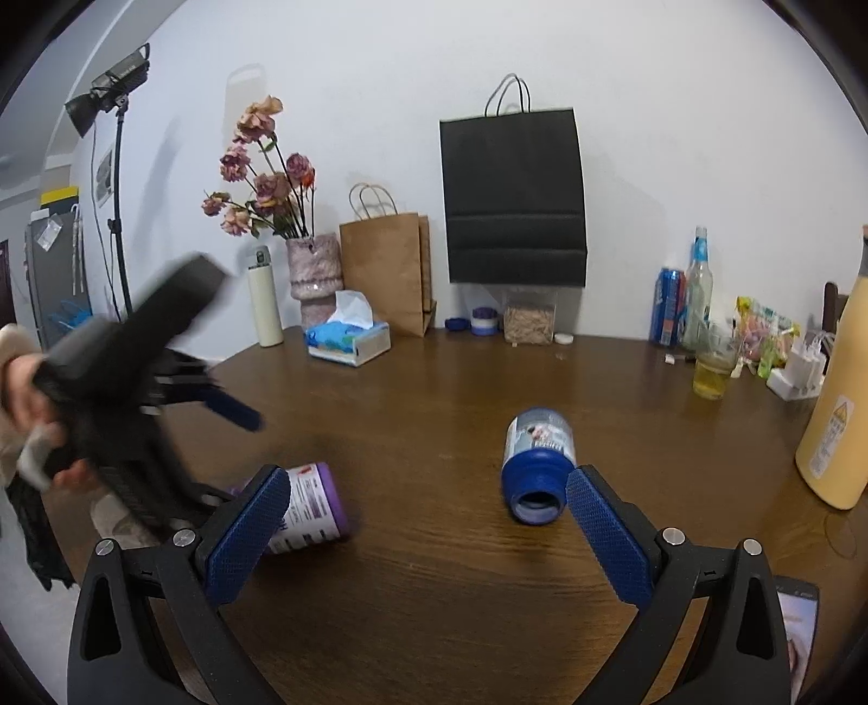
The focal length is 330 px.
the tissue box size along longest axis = 164 mm
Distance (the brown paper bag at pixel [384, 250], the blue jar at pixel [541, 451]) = 583 mm
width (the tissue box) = 72 mm
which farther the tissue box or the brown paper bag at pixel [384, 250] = The brown paper bag
